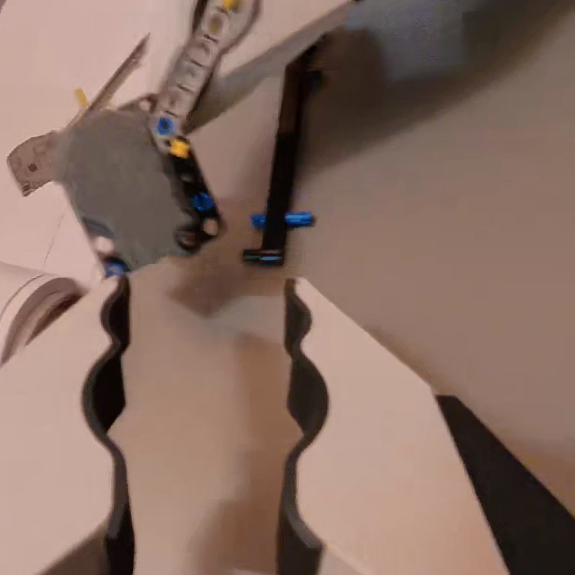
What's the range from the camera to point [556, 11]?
0.252m

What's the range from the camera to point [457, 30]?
0.256m

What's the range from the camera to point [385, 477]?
0.080m

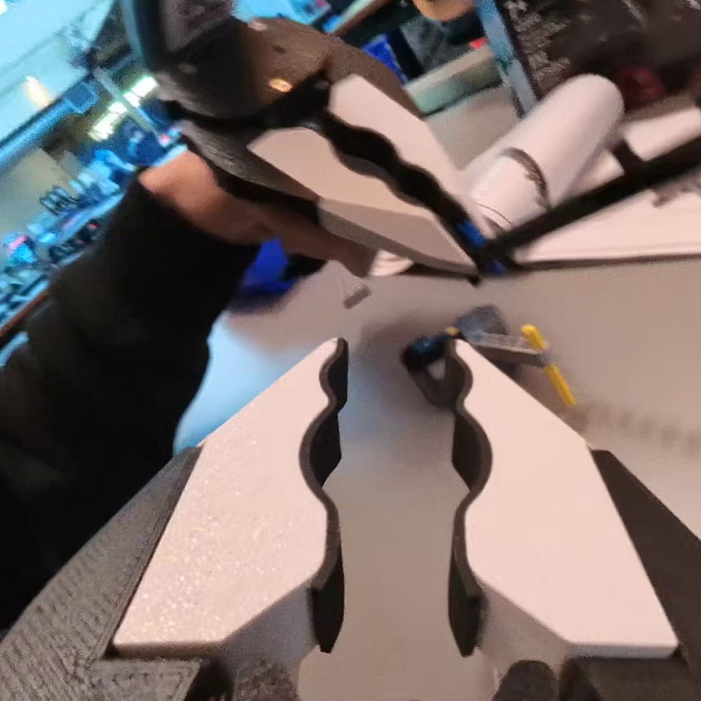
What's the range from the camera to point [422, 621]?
0.181m

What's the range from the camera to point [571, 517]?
0.075m

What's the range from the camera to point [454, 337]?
0.233m

